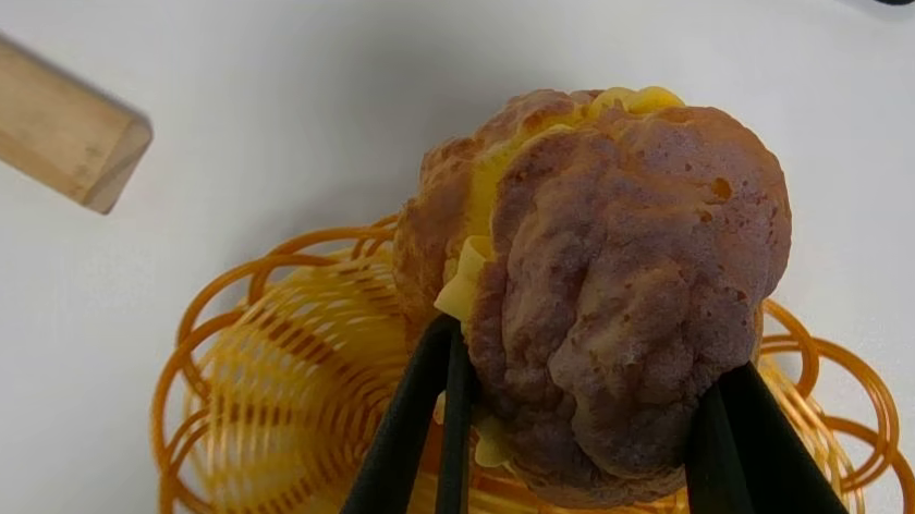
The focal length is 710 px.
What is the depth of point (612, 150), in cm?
10.6
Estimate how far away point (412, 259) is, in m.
0.135
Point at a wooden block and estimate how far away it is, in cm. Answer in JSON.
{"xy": [69, 137], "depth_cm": 21.1}
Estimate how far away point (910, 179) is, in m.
0.228
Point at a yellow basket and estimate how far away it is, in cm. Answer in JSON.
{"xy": [277, 382], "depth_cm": 18.5}
